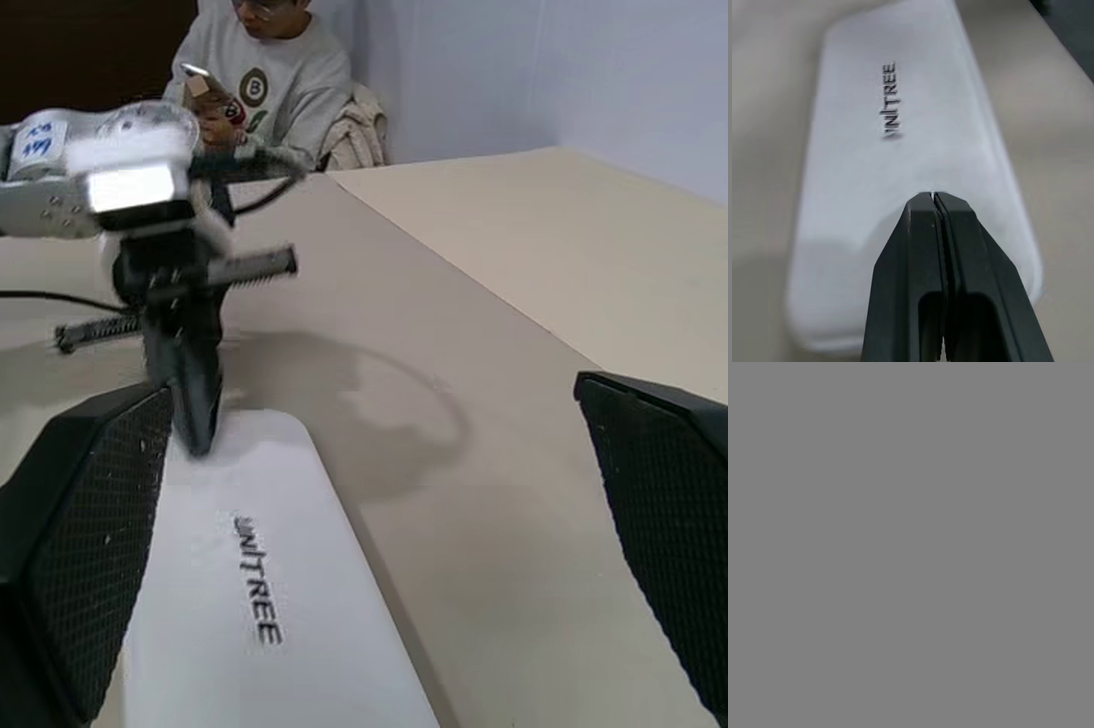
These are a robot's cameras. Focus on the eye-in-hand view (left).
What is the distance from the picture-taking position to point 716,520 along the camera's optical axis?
0.07m

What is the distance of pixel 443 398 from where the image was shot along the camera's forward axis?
0.37 metres

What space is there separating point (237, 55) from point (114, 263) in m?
1.20

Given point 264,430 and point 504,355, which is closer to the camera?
point 264,430

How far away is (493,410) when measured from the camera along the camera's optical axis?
358 millimetres

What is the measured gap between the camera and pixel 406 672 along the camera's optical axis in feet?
0.68

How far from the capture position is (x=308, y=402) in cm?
35.7

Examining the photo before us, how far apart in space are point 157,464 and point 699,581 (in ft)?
0.25

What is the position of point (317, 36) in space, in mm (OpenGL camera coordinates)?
(-99, 694, -1260)

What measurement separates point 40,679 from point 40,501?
0.059ft

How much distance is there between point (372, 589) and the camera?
0.772 feet

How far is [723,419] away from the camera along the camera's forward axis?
7.7 centimetres

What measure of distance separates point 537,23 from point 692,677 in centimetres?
101.3

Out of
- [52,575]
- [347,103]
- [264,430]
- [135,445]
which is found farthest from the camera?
[347,103]

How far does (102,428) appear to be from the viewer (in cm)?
7.2

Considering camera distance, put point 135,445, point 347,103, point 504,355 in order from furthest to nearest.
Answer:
point 347,103
point 504,355
point 135,445

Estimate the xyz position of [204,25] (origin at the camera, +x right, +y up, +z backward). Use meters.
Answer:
(-0.355, 0.754, -1.301)

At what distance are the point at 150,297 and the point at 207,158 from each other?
6.6 cm

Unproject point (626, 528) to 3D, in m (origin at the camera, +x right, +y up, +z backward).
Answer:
(0.038, -0.024, -0.088)

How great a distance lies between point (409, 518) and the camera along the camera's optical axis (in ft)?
0.92

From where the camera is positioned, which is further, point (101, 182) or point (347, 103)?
point (347, 103)

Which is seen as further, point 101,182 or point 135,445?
point 101,182
